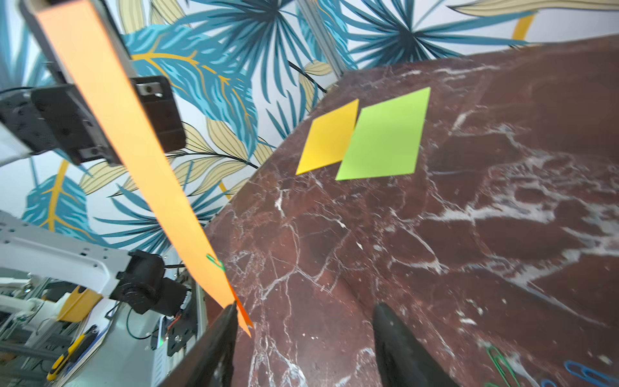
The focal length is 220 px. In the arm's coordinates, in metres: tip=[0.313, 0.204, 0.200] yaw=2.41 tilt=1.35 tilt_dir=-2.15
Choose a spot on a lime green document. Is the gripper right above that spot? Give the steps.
Lime green document: at (383, 149)
Where the gripper would land: below the picture
Gap right in the picture ≈ 0.060 m
Gap up in the picture ≈ 0.320 m
Picture right, in the arm's axes = (cos(yaw), sin(yaw)) = (cos(2.41), sin(2.41)) = (-0.744, 0.668)
Picture up, in the arm's axes = (-sin(yaw), cos(yaw)) = (-0.668, -0.744)
Move = gap right * picture right + gap up * picture up = 0.060 * (-0.744, 0.668) + 0.320 * (-0.668, -0.744) = (-0.258, -0.198) m
Goal = tip + move = (0.313, 0.204) + (-0.258, -0.198) = (0.055, 0.006) m
Length of the move = sqrt((-0.258)^2 + (-0.198)^2) = 0.325 m
Lined up (within 0.02 m)? 0.325 >= 0.02, so no
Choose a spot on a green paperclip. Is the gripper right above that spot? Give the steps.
Green paperclip: at (497, 358)
Where the gripper would land: below the picture
Gap right in the picture ≈ 0.074 m
Gap up in the picture ≈ 0.013 m
Picture right, in the arm's axes = (cos(yaw), sin(yaw)) = (cos(2.41), sin(2.41)) = (-0.744, 0.668)
Picture up, in the arm's axes = (-sin(yaw), cos(yaw)) = (-0.668, -0.744)
Move = gap right * picture right + gap up * picture up = 0.074 * (-0.744, 0.668) + 0.013 * (-0.668, -0.744) = (-0.064, 0.040) m
Goal = tip + move = (0.313, 0.204) + (-0.064, 0.040) = (0.249, 0.244) m
Length of the move = sqrt((-0.064)^2 + 0.040^2) = 0.075 m
Lined up (within 0.02 m)? 0.075 >= 0.02, so no
